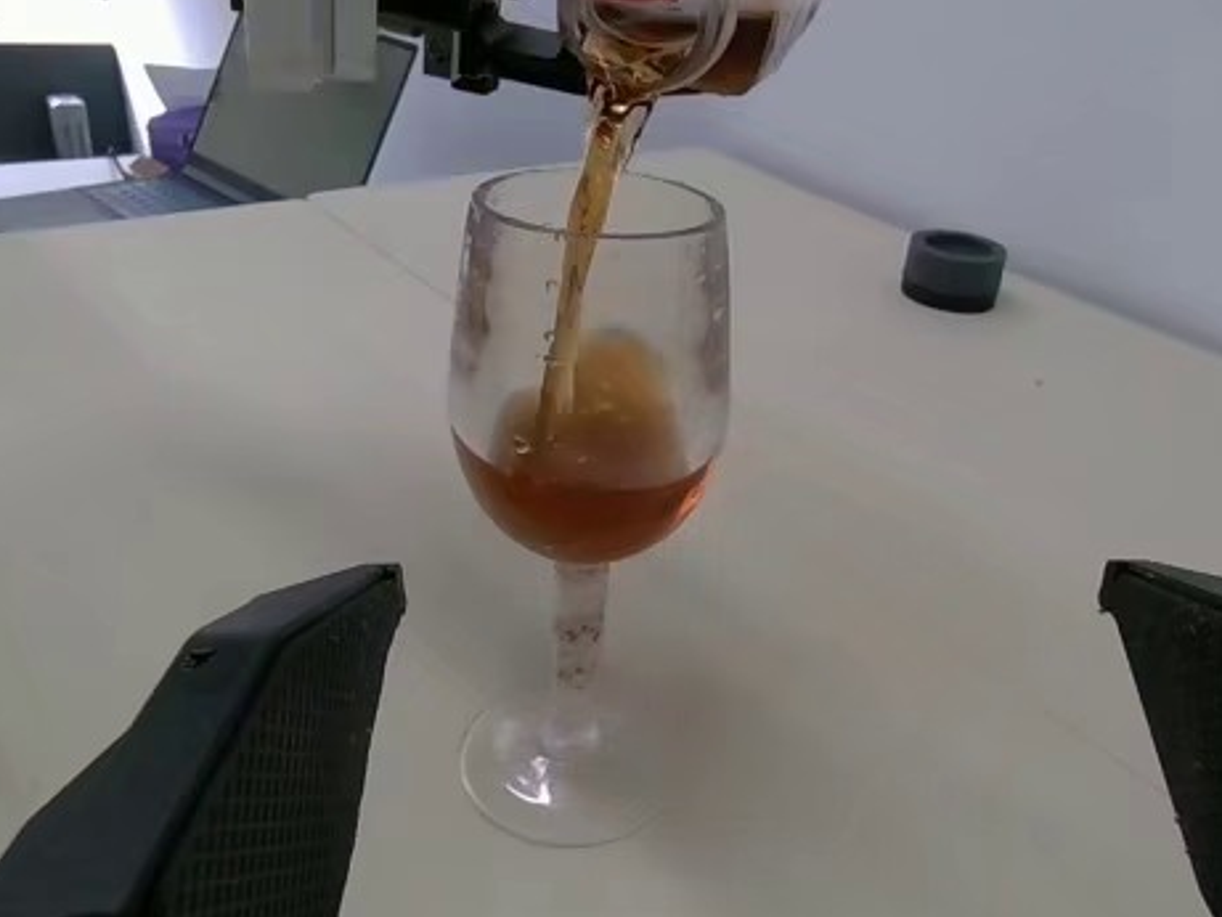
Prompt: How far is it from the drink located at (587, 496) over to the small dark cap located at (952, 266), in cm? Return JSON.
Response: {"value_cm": 49.0}

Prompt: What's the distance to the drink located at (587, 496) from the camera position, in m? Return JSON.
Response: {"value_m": 0.239}

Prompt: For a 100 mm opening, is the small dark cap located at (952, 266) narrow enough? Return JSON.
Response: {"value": true}

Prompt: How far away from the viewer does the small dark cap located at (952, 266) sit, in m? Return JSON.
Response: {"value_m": 0.658}

